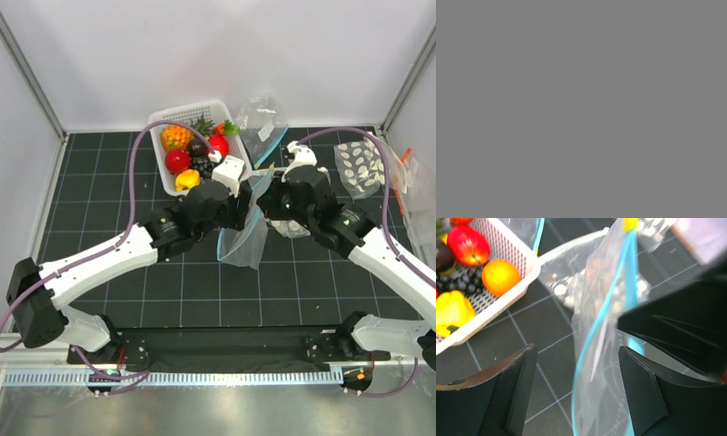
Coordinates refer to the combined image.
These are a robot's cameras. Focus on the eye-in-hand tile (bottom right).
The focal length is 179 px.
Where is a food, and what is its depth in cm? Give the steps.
Pixel: (500, 277)
Endpoints: (485, 287), (513, 264)
Apparent span = √((513 − 485)² + (287 − 264)²) = 36 px
Physical span ≈ 7.3 cm
Depth = focal length × physical span ÷ apparent span = 179 × 7.3 ÷ 36 = 36.3 cm
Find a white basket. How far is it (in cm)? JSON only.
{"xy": [523, 255], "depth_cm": 35.1}
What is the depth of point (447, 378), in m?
0.351
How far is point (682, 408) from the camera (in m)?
0.060
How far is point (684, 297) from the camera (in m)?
0.113
